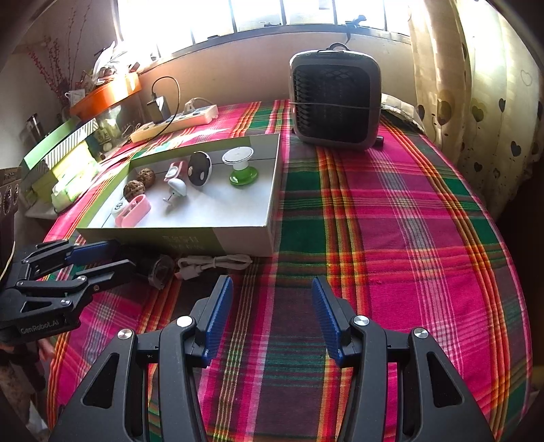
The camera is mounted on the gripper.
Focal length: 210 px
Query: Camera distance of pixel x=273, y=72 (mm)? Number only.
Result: 460
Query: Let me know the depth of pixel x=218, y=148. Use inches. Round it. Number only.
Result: 10
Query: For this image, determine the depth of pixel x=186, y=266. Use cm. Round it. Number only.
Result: 16
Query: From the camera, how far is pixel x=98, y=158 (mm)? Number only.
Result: 457
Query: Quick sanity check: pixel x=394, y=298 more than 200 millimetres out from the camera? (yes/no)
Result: no
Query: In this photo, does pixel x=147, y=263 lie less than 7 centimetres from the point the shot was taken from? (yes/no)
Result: no
